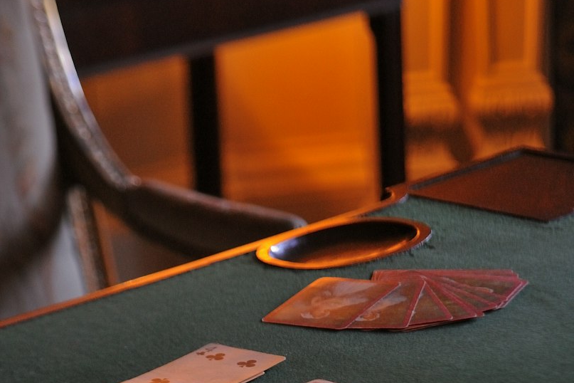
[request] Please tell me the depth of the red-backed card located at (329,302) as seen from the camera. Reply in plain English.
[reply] It's about 132 centimeters away.
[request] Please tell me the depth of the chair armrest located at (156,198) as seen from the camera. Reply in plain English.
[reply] It's about 176 centimeters away.
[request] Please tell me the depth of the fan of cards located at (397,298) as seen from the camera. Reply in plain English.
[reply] It's about 131 centimeters away.
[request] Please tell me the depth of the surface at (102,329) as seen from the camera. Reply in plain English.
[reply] It's about 135 centimeters away.
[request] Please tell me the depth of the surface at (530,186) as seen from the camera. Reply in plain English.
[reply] It's about 152 centimeters away.
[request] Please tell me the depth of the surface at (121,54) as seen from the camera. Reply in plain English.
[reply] It's about 214 centimeters away.
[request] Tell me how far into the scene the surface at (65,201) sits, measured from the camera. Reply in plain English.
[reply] Depth: 187 centimeters.
